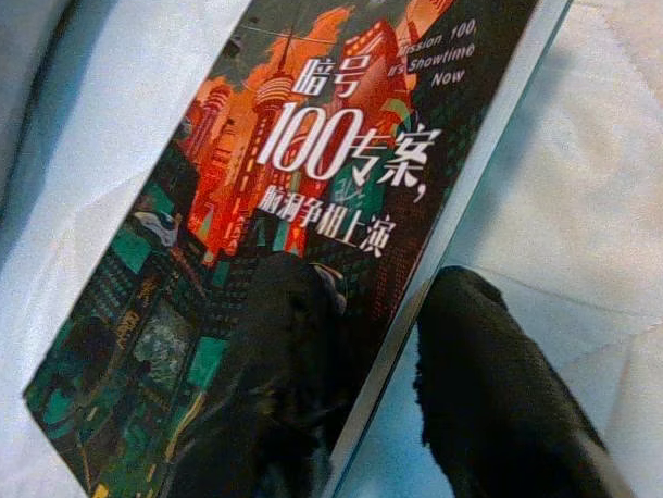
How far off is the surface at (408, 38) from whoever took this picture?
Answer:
around 11.9 centimeters
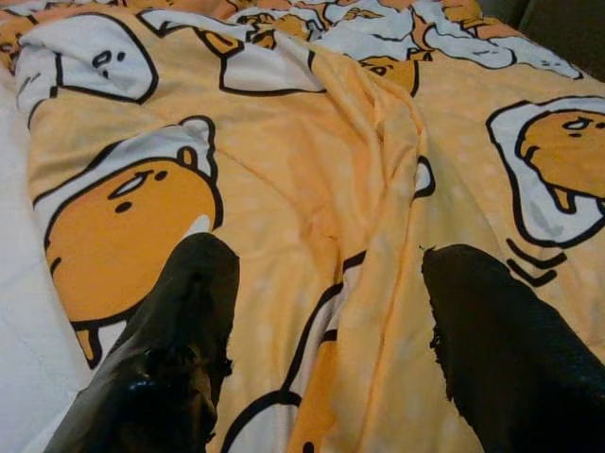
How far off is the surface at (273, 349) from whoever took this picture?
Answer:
around 21.6 centimeters
